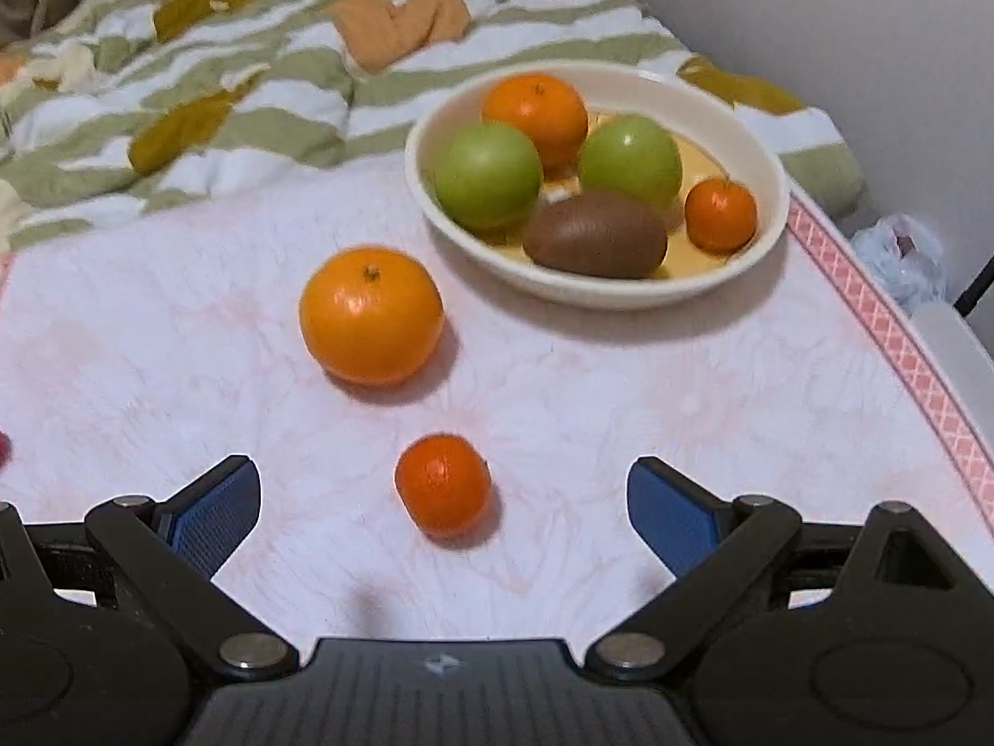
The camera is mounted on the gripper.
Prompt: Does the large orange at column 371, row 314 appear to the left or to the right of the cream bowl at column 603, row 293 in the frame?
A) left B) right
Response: A) left

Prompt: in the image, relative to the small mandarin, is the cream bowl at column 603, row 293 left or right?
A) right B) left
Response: A) right

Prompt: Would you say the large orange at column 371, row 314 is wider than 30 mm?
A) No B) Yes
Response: B) Yes

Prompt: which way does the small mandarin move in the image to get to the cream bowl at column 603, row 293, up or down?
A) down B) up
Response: B) up

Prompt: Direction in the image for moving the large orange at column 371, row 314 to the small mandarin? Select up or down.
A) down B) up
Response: A) down

